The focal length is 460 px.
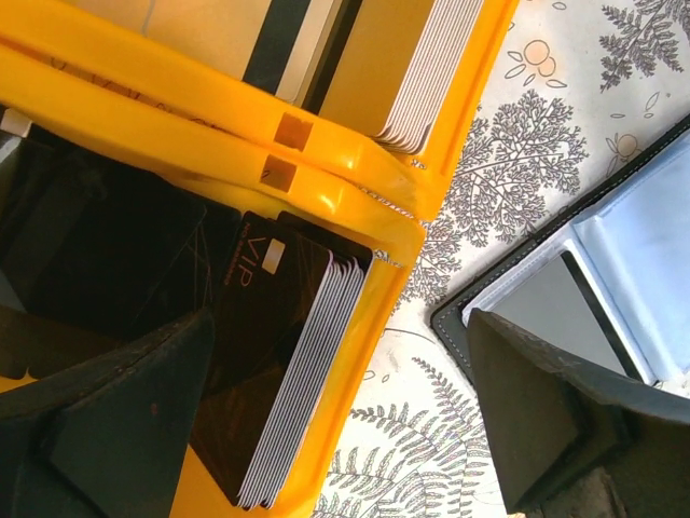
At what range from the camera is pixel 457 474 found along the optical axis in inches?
8.61

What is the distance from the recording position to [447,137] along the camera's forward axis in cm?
14.9

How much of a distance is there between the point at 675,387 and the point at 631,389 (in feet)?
0.638

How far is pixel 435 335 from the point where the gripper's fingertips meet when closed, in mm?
69

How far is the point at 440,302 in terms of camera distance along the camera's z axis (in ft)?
0.663

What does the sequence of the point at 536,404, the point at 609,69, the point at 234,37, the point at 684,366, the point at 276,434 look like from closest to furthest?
the point at 536,404, the point at 276,434, the point at 234,37, the point at 609,69, the point at 684,366

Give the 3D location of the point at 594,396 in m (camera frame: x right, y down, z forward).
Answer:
(0.043, 0.024, 0.078)

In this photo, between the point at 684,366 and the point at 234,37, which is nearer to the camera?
the point at 234,37

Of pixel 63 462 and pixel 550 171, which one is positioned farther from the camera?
pixel 550 171

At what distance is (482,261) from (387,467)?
10.4cm

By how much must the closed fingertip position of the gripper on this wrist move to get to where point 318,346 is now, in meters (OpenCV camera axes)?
(-0.007, 0.007, -0.006)

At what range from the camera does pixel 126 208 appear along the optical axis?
6.51 inches

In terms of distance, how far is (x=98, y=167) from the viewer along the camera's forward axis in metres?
0.161

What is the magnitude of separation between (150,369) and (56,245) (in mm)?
92

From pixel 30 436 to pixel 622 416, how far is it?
0.279 ft

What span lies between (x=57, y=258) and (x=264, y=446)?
0.099 meters

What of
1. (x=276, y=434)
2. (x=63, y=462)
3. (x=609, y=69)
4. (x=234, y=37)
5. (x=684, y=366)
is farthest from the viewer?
(x=684, y=366)

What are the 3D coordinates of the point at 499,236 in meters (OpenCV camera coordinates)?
(0.068, -0.010, 0.201)

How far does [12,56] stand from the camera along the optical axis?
0.089 metres

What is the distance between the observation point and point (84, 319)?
0.172m

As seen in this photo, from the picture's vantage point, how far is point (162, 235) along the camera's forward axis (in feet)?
0.555

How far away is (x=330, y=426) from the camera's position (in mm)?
166

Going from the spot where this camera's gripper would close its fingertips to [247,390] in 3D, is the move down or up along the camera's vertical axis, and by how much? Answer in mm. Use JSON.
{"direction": "down", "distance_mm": 23}

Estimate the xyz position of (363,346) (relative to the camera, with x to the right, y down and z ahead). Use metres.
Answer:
(0.007, 0.031, 0.163)

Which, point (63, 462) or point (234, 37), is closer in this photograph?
point (63, 462)

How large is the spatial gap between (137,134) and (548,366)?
0.097 metres

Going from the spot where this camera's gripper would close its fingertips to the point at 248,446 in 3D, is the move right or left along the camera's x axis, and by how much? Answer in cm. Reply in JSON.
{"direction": "left", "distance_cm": 3.0}
